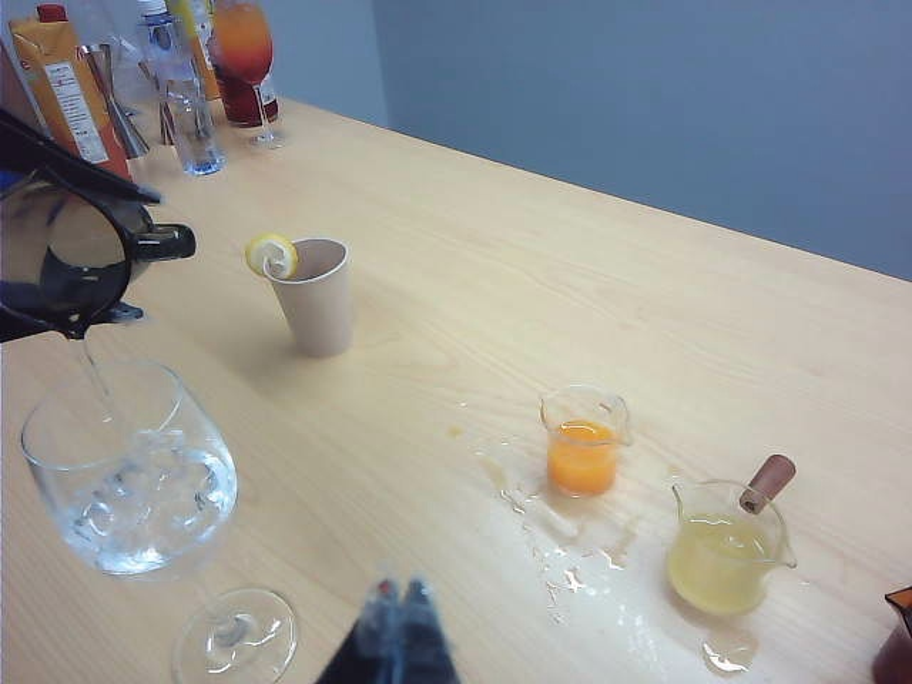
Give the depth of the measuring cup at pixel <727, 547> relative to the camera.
409 mm from the camera.

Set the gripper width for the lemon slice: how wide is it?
Somewhere near 45 mm.

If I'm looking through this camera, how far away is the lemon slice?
579 mm from the camera.

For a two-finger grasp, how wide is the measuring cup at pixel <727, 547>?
77 mm or so.

